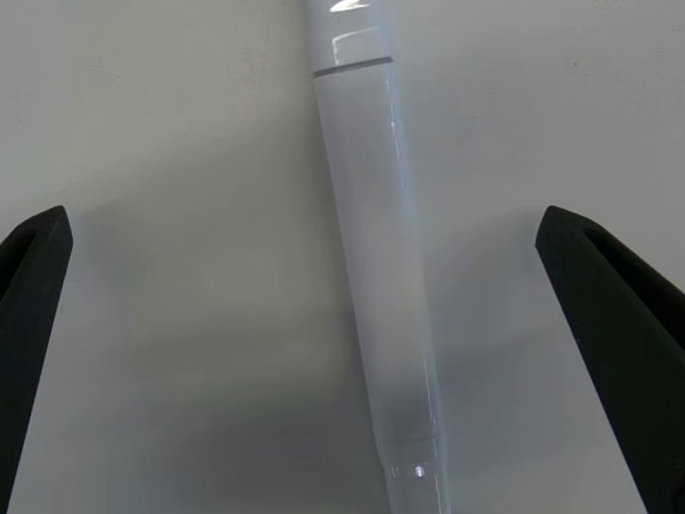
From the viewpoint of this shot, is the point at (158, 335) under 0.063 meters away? No
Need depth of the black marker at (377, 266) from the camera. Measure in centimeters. 13.9
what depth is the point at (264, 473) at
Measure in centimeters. 15.6
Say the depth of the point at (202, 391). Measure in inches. 5.9
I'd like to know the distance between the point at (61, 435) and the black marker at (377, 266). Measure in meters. 0.091
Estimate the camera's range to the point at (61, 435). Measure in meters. 0.151
